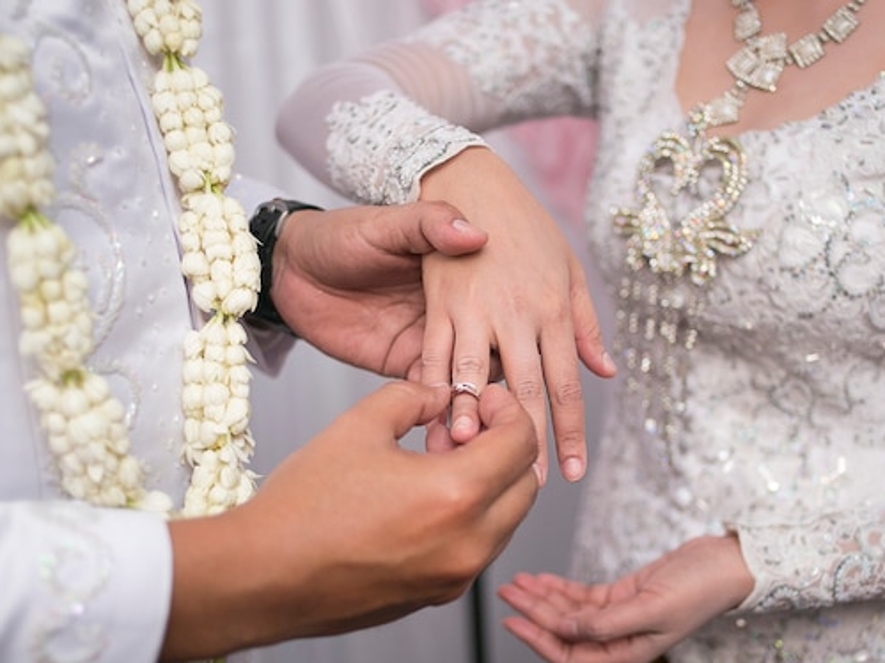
In this picture, how far from the camera is the black wristwatch?
(a) 24.2 inches (b) 11.2 inches
Answer:
a
